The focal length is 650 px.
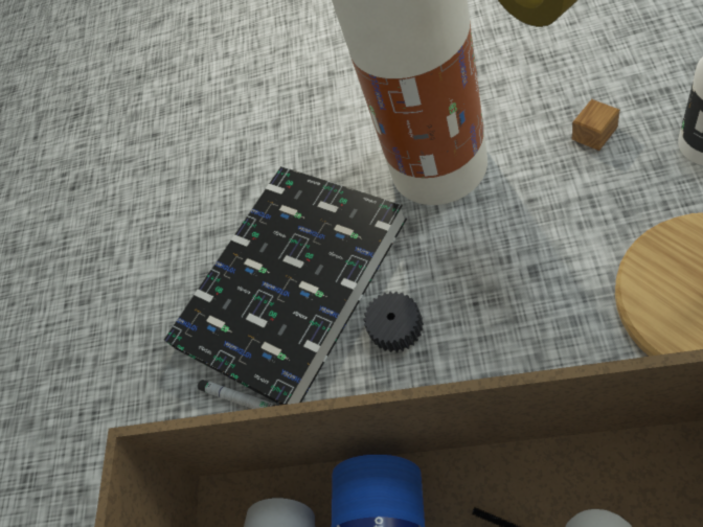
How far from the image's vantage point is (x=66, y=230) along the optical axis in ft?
2.23

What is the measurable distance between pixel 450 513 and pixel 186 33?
24.81 inches

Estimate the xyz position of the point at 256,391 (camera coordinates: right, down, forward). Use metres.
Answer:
(-0.077, 0.105, 0.530)

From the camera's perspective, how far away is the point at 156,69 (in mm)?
773

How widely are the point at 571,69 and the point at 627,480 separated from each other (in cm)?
37.2

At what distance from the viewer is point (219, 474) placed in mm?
501

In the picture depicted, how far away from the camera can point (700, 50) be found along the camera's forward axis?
1.915 feet

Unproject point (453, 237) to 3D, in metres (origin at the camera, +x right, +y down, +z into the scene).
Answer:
(0.087, -0.022, 0.554)

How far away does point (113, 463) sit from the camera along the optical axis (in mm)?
399

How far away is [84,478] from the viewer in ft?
1.75

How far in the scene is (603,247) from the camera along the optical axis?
51.5 centimetres

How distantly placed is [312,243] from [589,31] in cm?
33.8

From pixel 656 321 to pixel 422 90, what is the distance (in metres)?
0.23

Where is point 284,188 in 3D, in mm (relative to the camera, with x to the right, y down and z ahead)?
(-63, -69, 601)

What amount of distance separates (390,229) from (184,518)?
27.8 cm

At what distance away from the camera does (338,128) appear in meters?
0.65

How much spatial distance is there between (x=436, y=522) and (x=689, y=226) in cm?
28.6

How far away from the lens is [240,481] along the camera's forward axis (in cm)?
49.4
